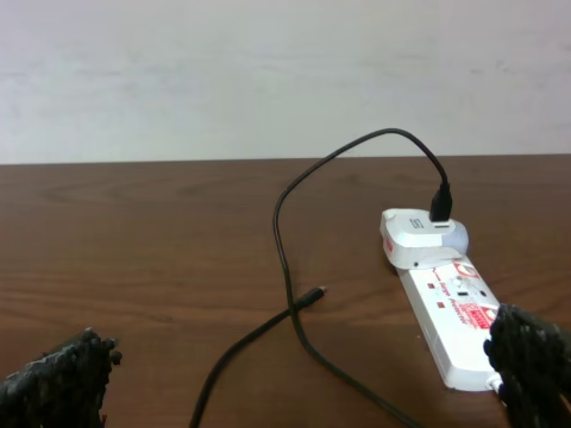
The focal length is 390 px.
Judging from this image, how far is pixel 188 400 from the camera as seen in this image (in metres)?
0.263

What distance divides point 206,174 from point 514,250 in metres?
0.403

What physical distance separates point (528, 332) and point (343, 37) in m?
0.516

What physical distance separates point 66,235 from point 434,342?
1.297ft

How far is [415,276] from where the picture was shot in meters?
0.330

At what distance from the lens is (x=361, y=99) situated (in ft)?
1.849

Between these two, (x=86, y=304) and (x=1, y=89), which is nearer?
(x=86, y=304)

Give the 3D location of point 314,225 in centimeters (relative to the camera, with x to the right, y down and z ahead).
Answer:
(3.4, 1.3, 44.7)

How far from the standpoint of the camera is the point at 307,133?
0.591 m

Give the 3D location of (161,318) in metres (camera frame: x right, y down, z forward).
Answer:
(-0.106, 0.089, 0.327)

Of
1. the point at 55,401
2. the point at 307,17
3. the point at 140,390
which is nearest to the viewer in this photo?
the point at 55,401

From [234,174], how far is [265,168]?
49mm

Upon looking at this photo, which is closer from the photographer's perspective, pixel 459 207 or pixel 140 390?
pixel 140 390

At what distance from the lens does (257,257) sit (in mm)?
397

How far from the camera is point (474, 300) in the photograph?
30.3 cm

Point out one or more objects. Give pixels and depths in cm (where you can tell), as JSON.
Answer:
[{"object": "charger cable", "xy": [275, 220]}, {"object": "socket", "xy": [456, 315], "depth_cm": 28.9}]

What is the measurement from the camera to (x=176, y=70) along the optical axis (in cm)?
54.4

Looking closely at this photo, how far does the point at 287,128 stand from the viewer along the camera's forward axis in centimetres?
58.7
